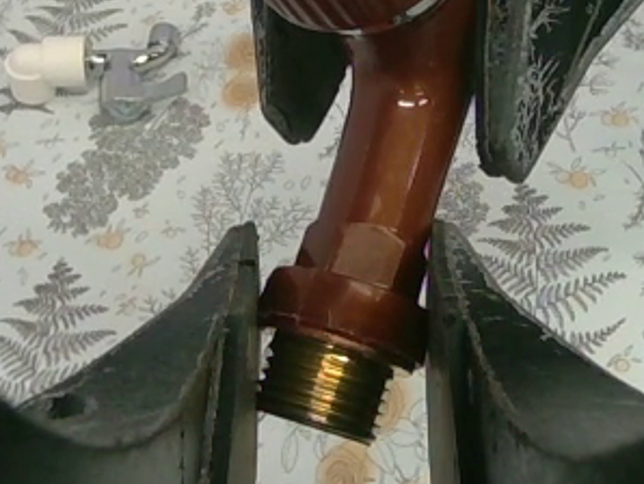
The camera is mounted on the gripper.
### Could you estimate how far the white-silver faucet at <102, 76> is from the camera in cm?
60.4 cm

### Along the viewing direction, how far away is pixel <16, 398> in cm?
51.1 cm

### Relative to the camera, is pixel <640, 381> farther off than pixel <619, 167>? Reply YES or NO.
NO

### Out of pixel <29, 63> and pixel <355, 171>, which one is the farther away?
Pixel <29, 63>

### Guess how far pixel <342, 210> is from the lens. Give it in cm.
13.2 cm

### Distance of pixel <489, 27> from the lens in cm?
12.7 cm

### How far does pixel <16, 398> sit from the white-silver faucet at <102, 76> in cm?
22.9 cm

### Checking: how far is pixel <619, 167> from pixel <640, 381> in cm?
14.3 cm

